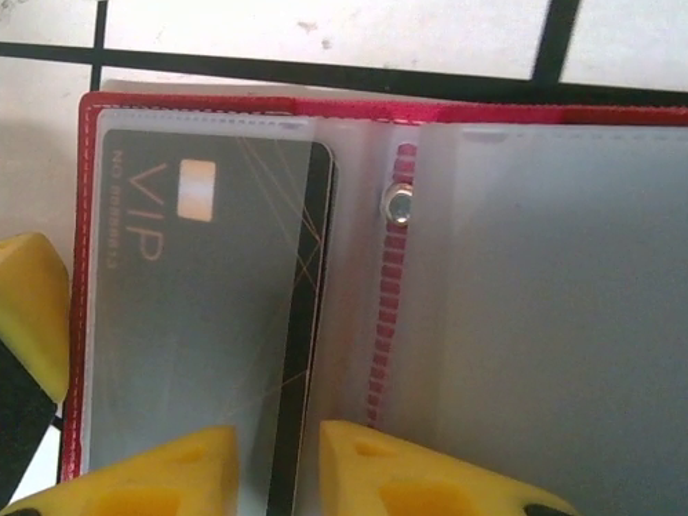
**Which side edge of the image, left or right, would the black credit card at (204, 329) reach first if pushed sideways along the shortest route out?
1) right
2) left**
2) left

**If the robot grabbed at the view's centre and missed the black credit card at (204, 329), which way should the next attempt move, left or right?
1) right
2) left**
2) left

